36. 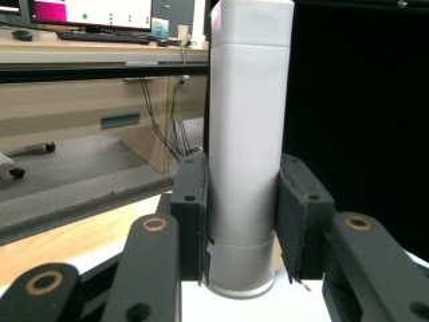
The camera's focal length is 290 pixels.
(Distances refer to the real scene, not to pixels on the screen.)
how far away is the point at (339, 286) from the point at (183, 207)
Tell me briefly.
Around 0.04 m, point to point.
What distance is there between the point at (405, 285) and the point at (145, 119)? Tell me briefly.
Approximately 1.61 m.
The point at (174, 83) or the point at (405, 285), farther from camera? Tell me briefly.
The point at (174, 83), by depth.
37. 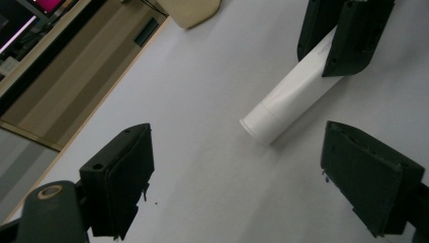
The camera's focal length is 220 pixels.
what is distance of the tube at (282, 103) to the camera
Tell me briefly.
Estimated at 0.13 m.
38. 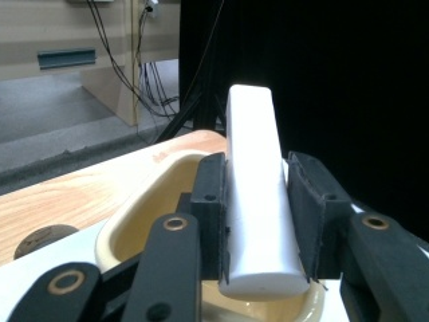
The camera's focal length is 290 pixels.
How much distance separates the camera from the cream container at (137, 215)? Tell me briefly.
Roughly 0.13 m from the viewpoint.
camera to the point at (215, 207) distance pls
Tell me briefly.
0.08 m.
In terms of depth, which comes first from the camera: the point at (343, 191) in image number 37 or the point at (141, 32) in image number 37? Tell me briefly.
The point at (343, 191) in image number 37, it seems.
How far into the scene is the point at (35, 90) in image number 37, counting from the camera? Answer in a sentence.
It's about 1.16 m away.
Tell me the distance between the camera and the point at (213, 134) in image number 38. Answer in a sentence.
That's 0.42 m.
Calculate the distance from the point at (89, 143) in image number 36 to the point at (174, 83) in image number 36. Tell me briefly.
About 0.86 m.
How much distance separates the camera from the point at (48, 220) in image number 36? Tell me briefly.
1.32 m.
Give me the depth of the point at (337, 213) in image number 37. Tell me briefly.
Approximately 0.11 m.
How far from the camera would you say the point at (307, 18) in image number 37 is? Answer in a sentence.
It's roughly 0.14 m from the lens.
